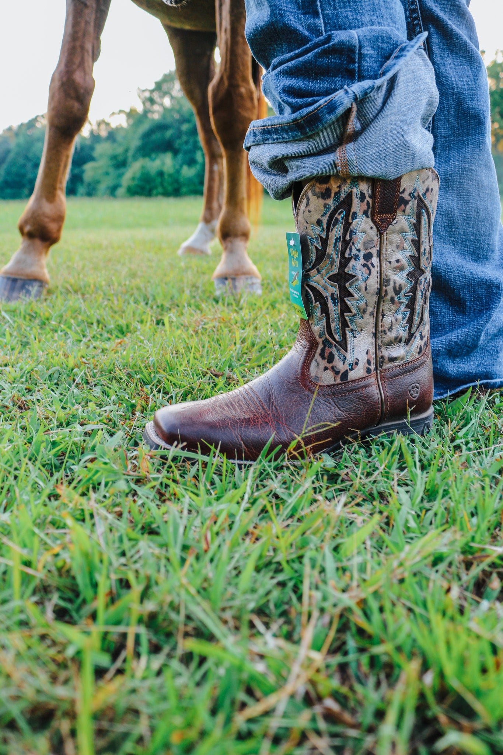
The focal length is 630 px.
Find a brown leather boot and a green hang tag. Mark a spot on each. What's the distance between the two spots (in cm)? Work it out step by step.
Brown leather boot: pixel (338, 332), depth ≈ 64.9 cm
Green hang tag: pixel (296, 274), depth ≈ 65.9 cm
Gap in the image plane ≈ 7.6 cm
Depth gap = 65.9 - 64.9 = 1.0 cm
Distance = √(gap in the image plane² + depth gap²) = √(7.6² + 1.0²) = 7.7 cm
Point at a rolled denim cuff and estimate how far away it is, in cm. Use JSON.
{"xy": [357, 135], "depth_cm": 58.0}
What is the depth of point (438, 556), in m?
0.483
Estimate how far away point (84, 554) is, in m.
0.456
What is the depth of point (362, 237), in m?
0.621
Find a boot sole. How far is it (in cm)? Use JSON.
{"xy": [371, 432], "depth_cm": 67.9}
